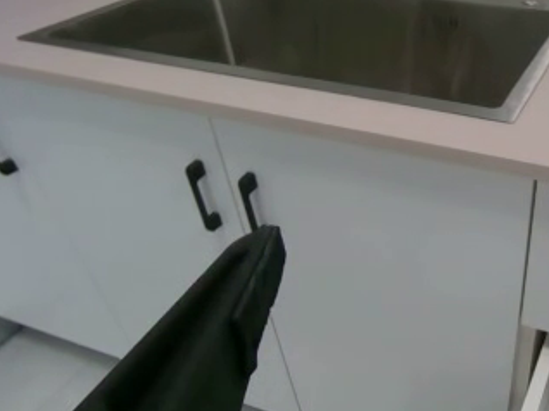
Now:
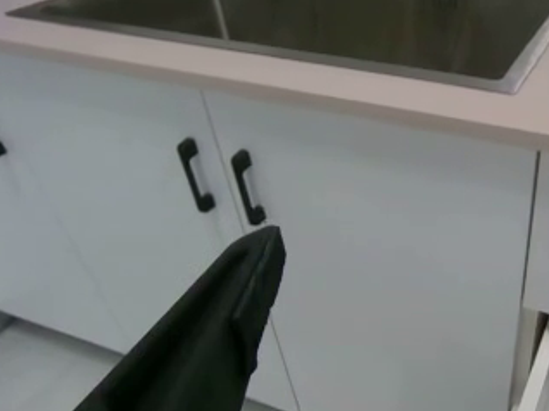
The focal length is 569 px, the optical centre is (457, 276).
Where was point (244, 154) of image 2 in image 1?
[250, 177]
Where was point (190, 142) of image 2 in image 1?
[198, 164]
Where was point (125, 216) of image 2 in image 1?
[132, 233]
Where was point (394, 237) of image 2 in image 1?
[396, 257]
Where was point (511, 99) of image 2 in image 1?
[510, 128]
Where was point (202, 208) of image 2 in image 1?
[209, 226]
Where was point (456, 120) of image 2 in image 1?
[456, 150]
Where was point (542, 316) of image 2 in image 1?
[540, 334]
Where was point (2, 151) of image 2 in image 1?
[13, 168]
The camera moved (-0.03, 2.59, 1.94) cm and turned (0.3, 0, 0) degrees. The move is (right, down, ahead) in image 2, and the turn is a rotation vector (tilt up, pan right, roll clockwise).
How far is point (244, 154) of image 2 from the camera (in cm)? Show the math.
In image 1: (250, 177)
Lens distortion: small
With the camera's turn undone = (250, 177) rotated by (-0.3, 0, 0) degrees = (250, 180)
Disparity in y = 180 - 154 = 26 px
Pixels from centre = 180 - 276 = -96 px
Depth = (focal length · move down - pixels from centre · move ahead) / disparity = (569 · 2.59 - (-96) · 1.94) / 26 = (1473.71 - (-186.24)) / 26 = 1659.95 / 26 = 63.8 cm
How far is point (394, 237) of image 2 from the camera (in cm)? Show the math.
In image 1: (396, 257)
Lens distortion: small
With the camera's turn undone = (396, 257) rotated by (-0.3, 0, 0) degrees = (396, 260)
Disparity in y = 260 - 237 = 23 px
Pixels from centre = 260 - 276 = -16 px
Depth = (focal length · move down - pixels from centre · move ahead) / disparity = (569 · 2.59 - (-16) · 1.94) / 23 = (1473.71 - (-31.04)) / 23 = 1504.75 / 23 = 65.4 cm
